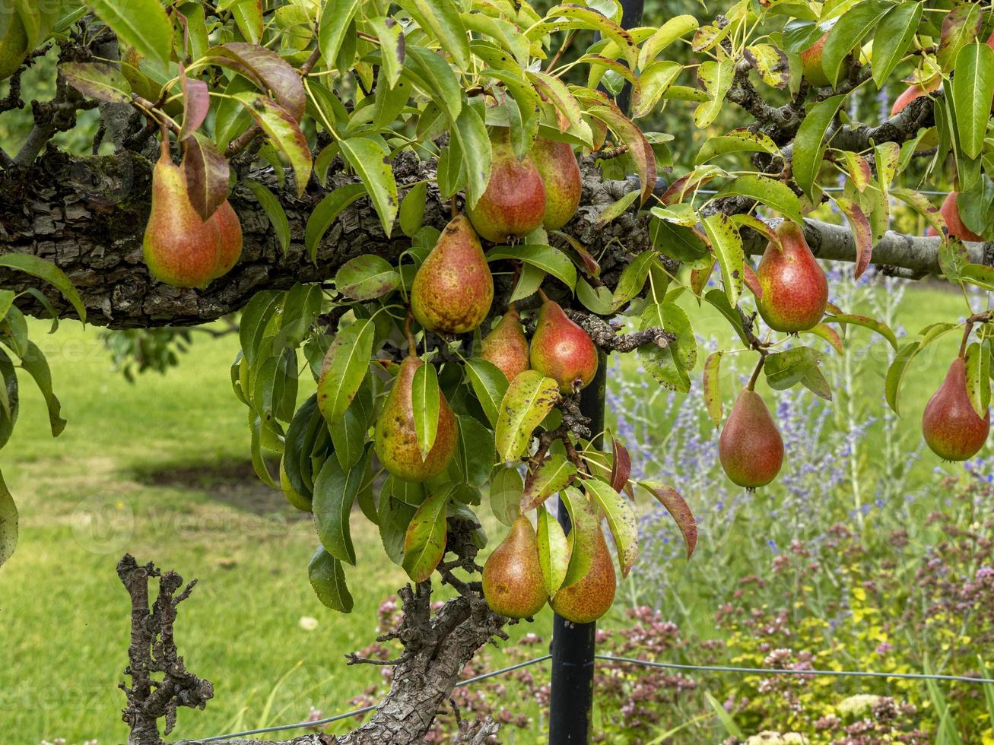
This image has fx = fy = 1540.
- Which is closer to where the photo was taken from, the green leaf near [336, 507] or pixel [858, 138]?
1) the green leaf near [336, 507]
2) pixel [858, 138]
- 1
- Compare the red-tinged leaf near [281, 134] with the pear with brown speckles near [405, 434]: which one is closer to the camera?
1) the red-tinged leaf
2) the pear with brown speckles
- 1
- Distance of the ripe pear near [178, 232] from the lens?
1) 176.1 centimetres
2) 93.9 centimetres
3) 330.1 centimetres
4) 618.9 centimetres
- 2
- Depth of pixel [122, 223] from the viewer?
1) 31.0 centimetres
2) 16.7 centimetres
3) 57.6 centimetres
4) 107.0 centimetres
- 4
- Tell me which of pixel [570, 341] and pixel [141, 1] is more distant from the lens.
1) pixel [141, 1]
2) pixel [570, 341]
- 2
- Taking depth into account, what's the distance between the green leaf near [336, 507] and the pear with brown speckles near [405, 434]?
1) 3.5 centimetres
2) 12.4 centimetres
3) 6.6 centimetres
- 2
